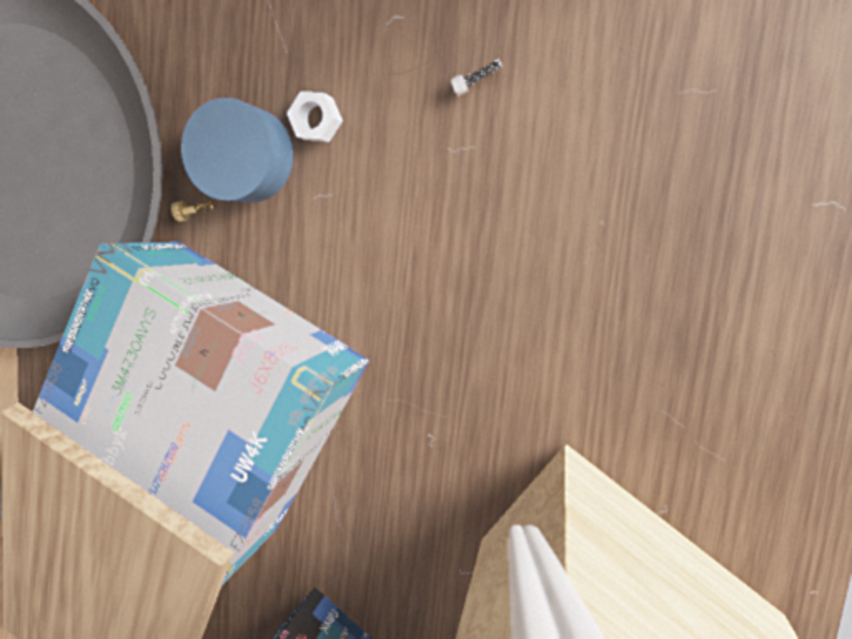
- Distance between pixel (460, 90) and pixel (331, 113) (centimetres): 5.7 cm
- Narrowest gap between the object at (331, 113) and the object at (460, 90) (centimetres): 5.3 cm
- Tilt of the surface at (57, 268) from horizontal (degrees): 0°
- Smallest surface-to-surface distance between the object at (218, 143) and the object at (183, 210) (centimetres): 0.6 cm
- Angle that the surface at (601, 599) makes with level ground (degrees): 90°
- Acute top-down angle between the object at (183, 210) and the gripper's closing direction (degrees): 9°
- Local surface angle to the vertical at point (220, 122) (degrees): 90°
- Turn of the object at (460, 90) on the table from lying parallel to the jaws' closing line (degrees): 25°
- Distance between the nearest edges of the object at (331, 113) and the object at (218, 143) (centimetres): 0.7 cm
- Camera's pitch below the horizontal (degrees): 75°
